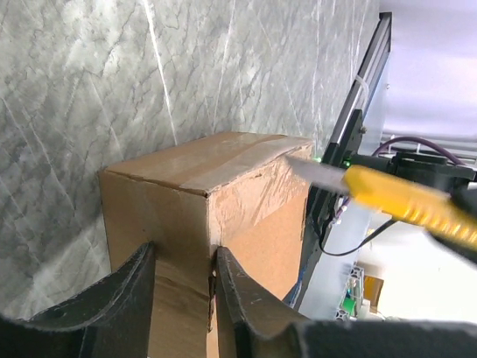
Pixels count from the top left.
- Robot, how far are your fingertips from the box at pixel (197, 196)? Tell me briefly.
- About 3.5 centimeters.
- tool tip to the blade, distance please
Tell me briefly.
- Approximately 7.6 centimeters.
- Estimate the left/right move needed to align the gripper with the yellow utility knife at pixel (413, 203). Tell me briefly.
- From here, 9.8 centimeters to the right.
